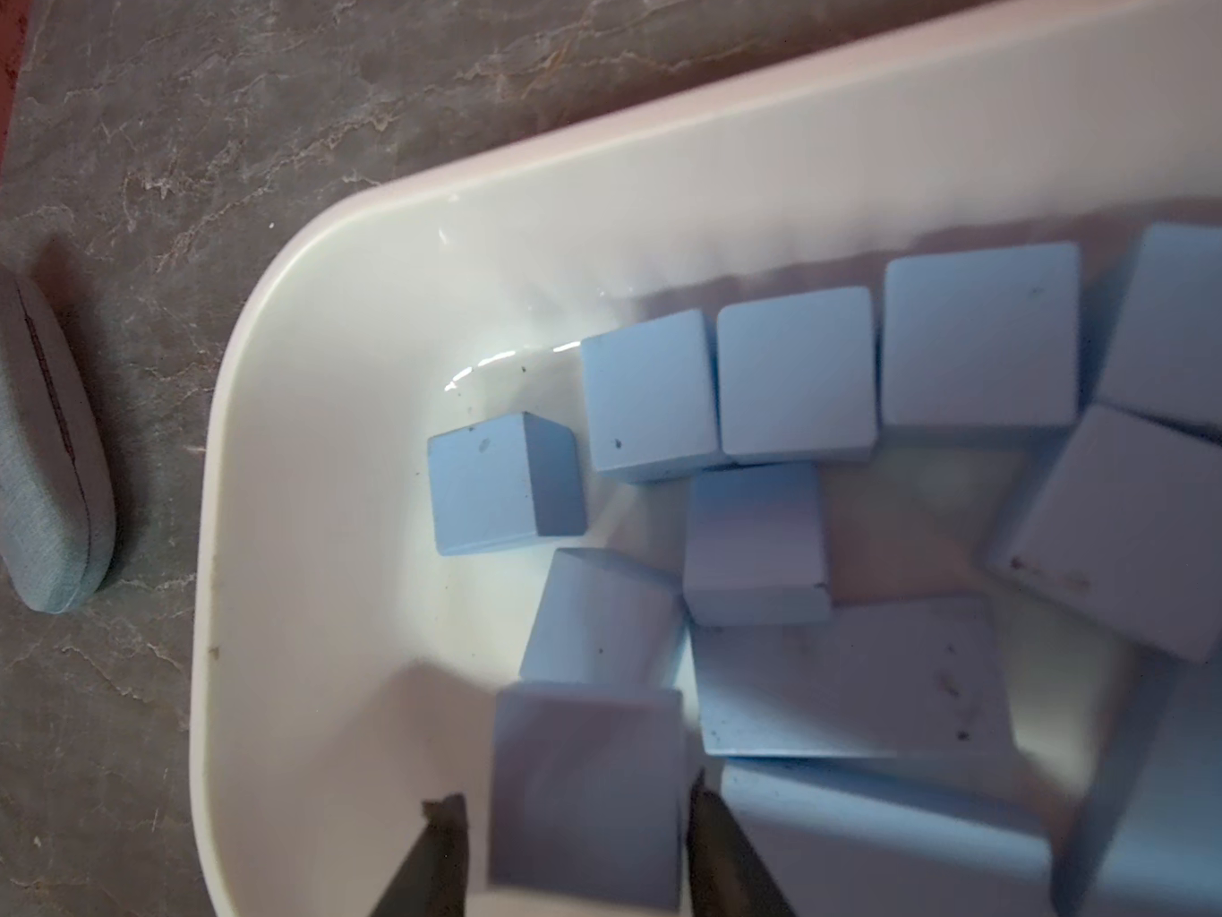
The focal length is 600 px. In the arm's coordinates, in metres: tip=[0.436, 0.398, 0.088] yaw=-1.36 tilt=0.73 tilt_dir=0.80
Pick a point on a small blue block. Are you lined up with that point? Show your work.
Small blue block: at (501, 468)
Going straight down, the gripper lands at: (575, 837)
Gap right in the picture ≈ -0.037 m
Gap up in the picture ≈ 0.062 m
Picture right, in the arm's axes = (cos(yaw), sin(yaw)) = (cos(-1.36), sin(-1.36)) = (0.209, -0.978)
Picture up, in the arm's axes = (-sin(yaw), cos(yaw)) = (0.978, 0.209)
Move = gap right × picture right + gap up × picture up = -0.037 × (0.209, -0.978) + 0.062 × (0.978, 0.209) = (0.053, 0.049) m
Target = tip + move = (0.436, 0.398) + (0.053, 0.049) = (0.489, 0.447) m
Distance to move = √(0.053² + 0.049²) = 0.072 m
Lined up (within 0.02 m)? 0.072 ≥ 0.02, so no
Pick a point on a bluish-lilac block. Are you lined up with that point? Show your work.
Bluish-lilac block: at (757, 532)
Going straight down, the gripper lands at: (575, 837)
Gap right in the picture ≈ 0.021 m
Gap up in the picture ≈ 0.047 m
Picture right, in the arm's axes = (cos(yaw), sin(yaw)) = (cos(-1.36), sin(-1.36)) = (0.209, -0.978)
Picture up, in the arm's axes = (-sin(yaw), cos(yaw)) = (0.978, 0.209)
Move = gap right × picture right + gap up × picture up = 0.021 × (0.209, -0.978) + 0.047 × (0.978, 0.209) = (0.050, -0.011) m
Target = tip + move = (0.436, 0.398) + (0.050, -0.011) = (0.486, 0.387) m
Distance to move = √(0.050² + (-0.011)²) = 0.051 m
Lined up (within 0.02 m)? 0.051 ≥ 0.02, so no
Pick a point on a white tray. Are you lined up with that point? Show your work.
White tray: at (1092, 107)
Going straight down, the gripper lands at: (575, 837)
Gap right in the picture ≈ 0.076 m
Gap up in the picture ≈ 0.102 m
Picture right, in the arm's axes = (cos(yaw), sin(yaw)) = (cos(-1.36), sin(-1.36)) = (0.209, -0.978)
Picture up, in the arm's axes = (-sin(yaw), cos(yaw)) = (0.978, 0.209)
Move = gap right × picture right + gap up × picture up = 0.076 × (0.209, -0.978) + 0.102 × (0.978, 0.209) = (0.116, -0.053) m
Target = tip + move = (0.436, 0.398) + (0.116, -0.053) = (0.552, 0.345) m
Distance to move = √(0.116² + (-0.053)²) = 0.128 m
Lined up (within 0.02 m)? 0.128 ≥ 0.02, so no
